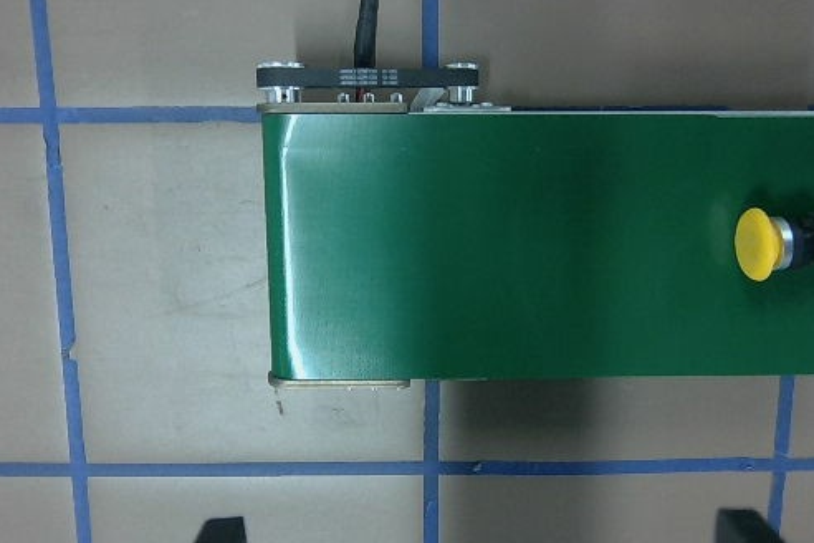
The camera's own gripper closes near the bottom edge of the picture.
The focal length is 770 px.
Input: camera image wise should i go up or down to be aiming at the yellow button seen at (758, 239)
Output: Up in the wrist-cam view.
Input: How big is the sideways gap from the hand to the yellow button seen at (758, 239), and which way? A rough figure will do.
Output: Roughly 0.17 m to the right.
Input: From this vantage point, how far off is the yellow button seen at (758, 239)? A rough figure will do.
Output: Estimated at 0.41 m.
